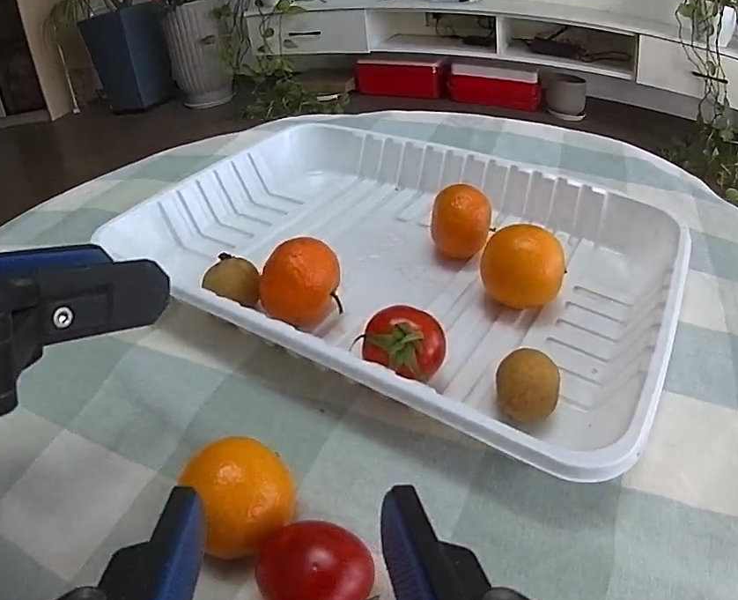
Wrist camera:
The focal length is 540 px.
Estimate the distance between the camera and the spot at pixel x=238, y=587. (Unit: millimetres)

144 millimeters

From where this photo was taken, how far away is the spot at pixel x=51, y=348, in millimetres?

238 millimeters

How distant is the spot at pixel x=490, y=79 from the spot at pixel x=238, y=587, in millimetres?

2071 millimeters

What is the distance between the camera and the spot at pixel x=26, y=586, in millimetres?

138 millimeters

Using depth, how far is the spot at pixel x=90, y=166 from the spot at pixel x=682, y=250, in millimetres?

2121 millimeters

